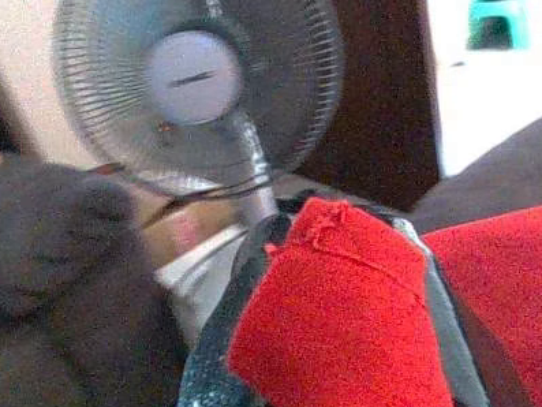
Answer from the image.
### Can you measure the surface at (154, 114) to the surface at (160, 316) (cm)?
44.6 centimeters.

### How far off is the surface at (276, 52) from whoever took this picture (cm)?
65.8 centimeters.

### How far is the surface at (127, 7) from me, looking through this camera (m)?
0.647 meters.

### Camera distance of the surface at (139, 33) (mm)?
658 millimeters.

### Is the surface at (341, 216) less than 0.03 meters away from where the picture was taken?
No.

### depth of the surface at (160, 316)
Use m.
0.992 meters.

